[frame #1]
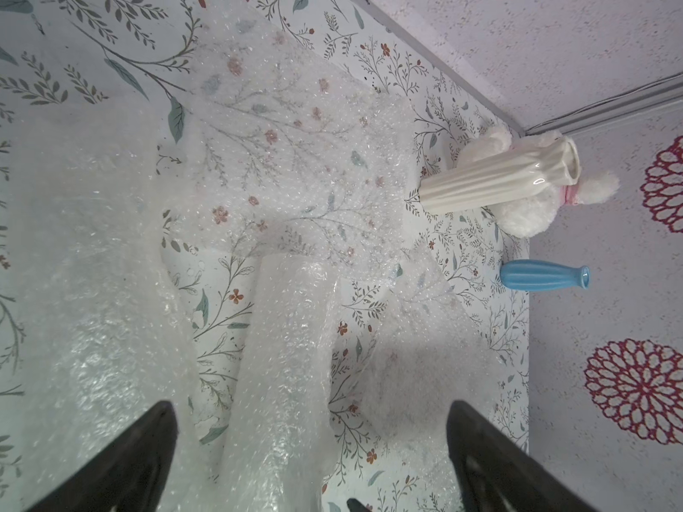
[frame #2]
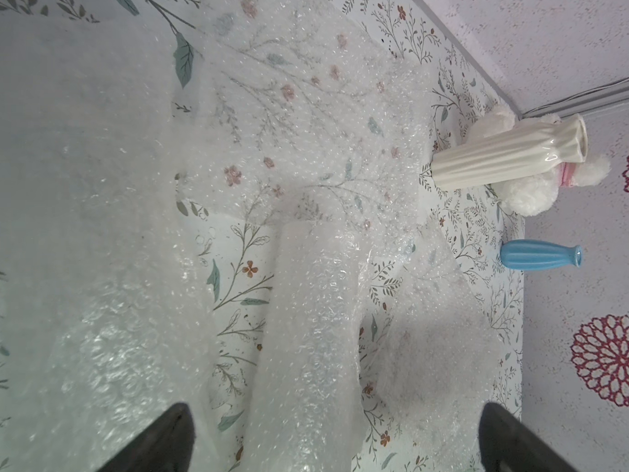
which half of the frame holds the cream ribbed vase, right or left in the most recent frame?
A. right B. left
A
